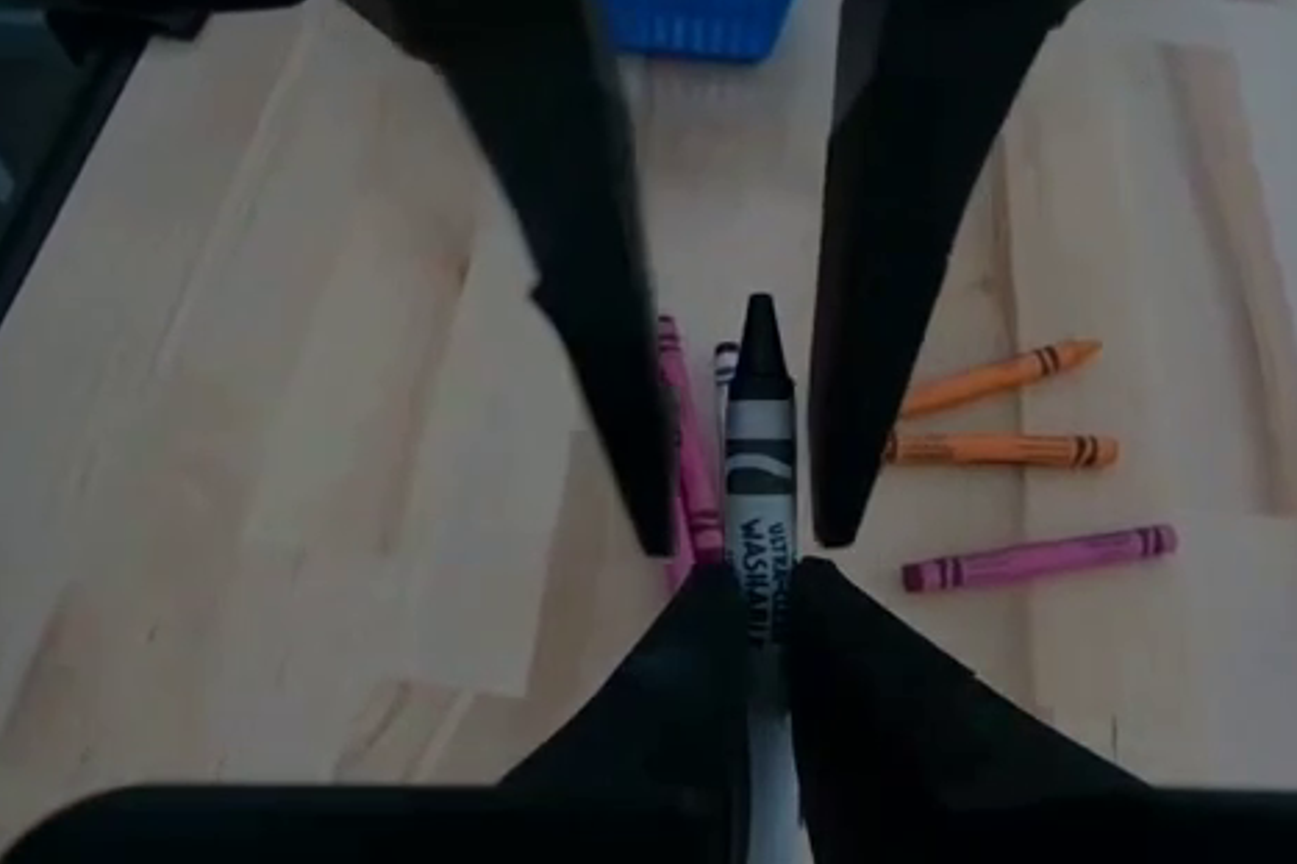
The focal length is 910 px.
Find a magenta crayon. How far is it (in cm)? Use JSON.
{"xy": [1012, 565], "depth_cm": 25.6}
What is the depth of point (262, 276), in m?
0.30
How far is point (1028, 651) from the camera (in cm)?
25.2
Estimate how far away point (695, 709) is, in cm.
6.9
